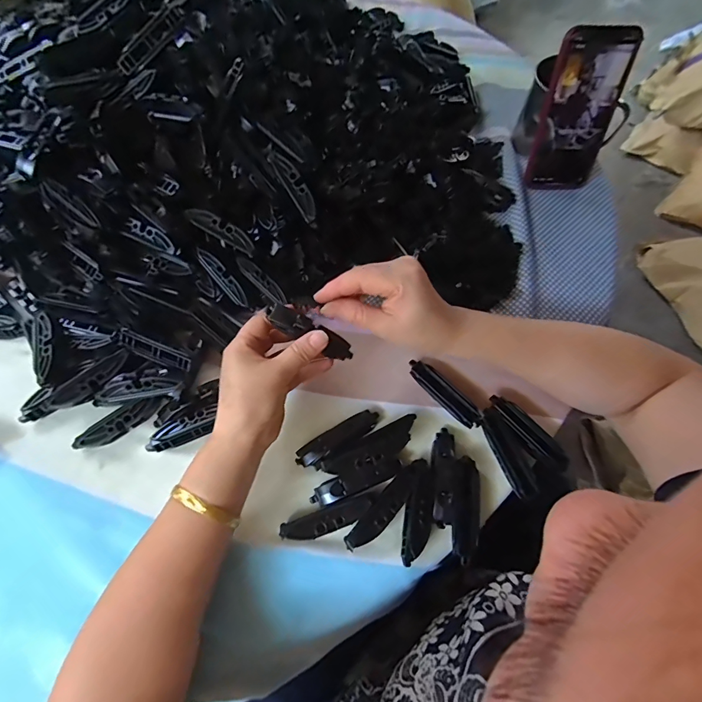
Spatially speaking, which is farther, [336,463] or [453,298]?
[453,298]

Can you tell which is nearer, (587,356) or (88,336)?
(587,356)

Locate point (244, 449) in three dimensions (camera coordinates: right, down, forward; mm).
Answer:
(-76, 70, 290)

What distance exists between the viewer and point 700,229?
165.7 centimetres

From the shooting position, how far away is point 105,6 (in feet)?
1.376

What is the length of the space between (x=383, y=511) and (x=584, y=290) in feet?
1.050

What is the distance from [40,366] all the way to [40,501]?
0.116 meters

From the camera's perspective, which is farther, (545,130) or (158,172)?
(545,130)

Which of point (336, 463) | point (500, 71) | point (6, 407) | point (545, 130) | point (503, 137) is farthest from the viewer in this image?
point (500, 71)

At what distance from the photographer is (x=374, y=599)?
32.4 cm

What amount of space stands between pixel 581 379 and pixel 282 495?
28.0 cm

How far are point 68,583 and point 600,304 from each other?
551 mm

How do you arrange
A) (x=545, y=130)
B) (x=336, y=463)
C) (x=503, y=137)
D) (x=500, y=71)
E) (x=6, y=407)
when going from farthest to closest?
(x=500, y=71) → (x=503, y=137) → (x=545, y=130) → (x=6, y=407) → (x=336, y=463)

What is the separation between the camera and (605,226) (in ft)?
1.602

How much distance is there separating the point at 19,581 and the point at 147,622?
0.150m

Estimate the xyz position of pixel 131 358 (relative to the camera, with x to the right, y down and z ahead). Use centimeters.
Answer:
(-20.0, 0.7, 37.1)

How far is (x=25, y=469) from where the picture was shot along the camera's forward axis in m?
0.352

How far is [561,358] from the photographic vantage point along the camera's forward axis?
354 mm

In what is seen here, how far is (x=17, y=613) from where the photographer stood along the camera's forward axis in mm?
304

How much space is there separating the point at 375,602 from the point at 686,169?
7.248 ft

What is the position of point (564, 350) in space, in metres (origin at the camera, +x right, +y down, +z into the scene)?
(0.186, 0.000, 0.352)

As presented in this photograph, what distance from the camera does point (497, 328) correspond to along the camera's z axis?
0.338 meters

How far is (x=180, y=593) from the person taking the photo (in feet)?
0.839
